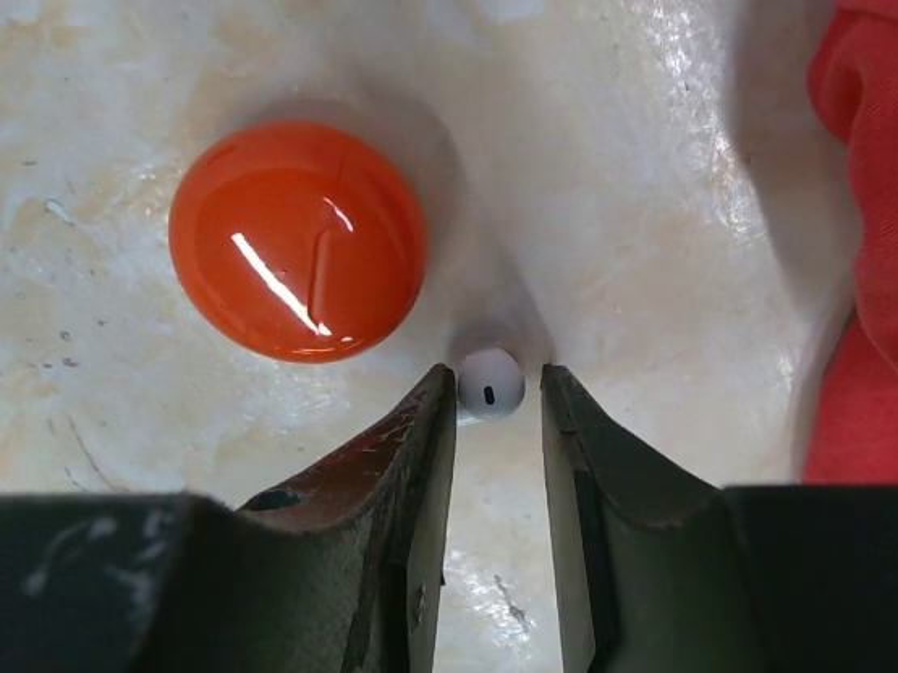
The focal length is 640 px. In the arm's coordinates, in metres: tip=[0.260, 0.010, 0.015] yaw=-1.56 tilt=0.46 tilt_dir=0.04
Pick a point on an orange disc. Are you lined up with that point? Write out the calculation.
Orange disc: at (300, 237)
Going straight down, the gripper lands at: (501, 375)
Offset right in the image ≈ -0.036 m
Offset up in the image ≈ 0.040 m
Image right, in the arm's axes = (cos(yaw), sin(yaw)) = (cos(-1.56), sin(-1.56)) = (0.011, -1.000)
Image up, in the arm's axes = (-sin(yaw), cos(yaw)) = (1.000, 0.011)
Move = offset right * image right + offset up * image up = -0.036 * (0.011, -1.000) + 0.040 * (1.000, 0.011) = (0.040, 0.036) m
Target = tip + move = (0.260, 0.010) + (0.040, 0.036) = (0.300, 0.046) m
Distance to move = sqrt(0.040^2 + 0.036^2) = 0.054 m
Lined up (within 0.02 m)? 0.054 >= 0.02, so no
